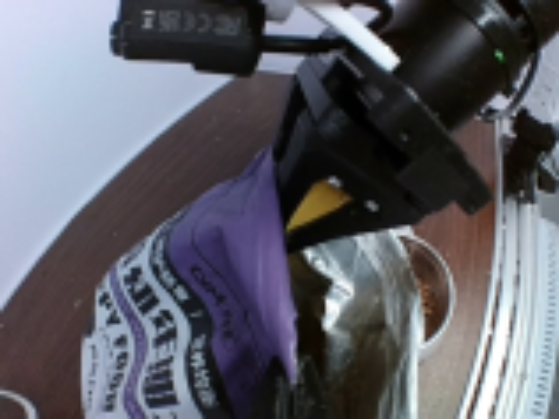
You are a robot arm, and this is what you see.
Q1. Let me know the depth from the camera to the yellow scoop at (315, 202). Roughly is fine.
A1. 126 mm.

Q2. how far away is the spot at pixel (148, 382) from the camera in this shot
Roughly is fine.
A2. 127 mm.

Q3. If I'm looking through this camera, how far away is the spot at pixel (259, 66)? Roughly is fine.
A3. 832 mm.

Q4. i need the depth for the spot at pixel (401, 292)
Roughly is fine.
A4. 145 mm.

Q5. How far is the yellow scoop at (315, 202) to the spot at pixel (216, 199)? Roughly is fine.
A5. 52 mm.

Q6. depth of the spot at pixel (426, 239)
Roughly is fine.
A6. 388 mm.

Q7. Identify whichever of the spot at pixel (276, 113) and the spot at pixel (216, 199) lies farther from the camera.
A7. The spot at pixel (276, 113).

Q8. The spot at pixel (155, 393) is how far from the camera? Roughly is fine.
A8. 120 mm.

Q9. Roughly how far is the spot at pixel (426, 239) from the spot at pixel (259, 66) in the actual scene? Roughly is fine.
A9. 727 mm.

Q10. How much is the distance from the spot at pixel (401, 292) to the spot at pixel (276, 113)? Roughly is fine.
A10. 559 mm.

